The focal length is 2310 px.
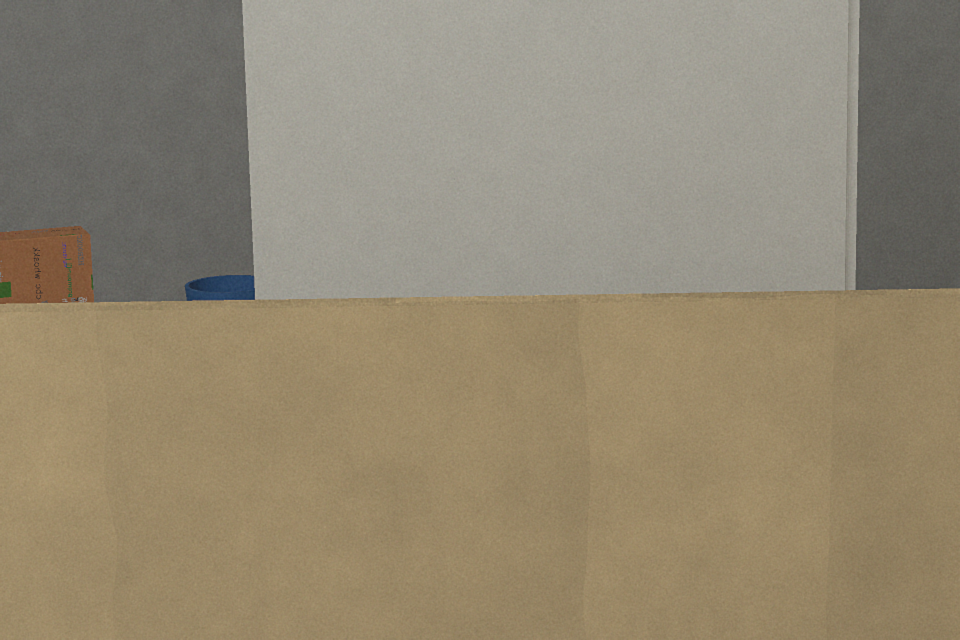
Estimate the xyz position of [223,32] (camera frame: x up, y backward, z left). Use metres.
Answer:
(0.558, -4.494, 0.498)

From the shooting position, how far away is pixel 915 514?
1.140m

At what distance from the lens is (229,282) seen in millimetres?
1842

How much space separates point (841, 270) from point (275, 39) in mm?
408

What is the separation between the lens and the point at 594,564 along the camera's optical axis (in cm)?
114.9

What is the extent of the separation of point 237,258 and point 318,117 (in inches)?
120.29

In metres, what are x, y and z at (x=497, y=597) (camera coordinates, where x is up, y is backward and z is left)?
(-0.138, -1.154, -0.009)

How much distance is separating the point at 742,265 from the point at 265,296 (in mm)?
328

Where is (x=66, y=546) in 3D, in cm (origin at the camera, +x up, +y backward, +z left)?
(-11.3, -115.4, 20.6)

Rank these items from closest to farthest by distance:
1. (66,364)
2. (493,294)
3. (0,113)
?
(66,364)
(493,294)
(0,113)

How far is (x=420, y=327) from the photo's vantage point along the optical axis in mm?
1125

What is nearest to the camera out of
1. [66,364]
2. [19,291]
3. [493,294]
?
[66,364]

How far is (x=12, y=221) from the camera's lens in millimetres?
4428

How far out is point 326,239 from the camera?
1.579 metres

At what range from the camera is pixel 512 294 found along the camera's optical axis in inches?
61.72

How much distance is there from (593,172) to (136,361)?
1.607 ft

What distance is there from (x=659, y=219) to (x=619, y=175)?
40mm

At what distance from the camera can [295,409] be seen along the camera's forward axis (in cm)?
113.6

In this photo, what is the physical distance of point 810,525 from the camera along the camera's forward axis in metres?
1.142

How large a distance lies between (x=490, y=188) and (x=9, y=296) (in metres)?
0.397

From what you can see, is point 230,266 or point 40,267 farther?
point 230,266

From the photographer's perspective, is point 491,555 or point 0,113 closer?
point 491,555

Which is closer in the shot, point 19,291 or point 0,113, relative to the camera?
point 19,291
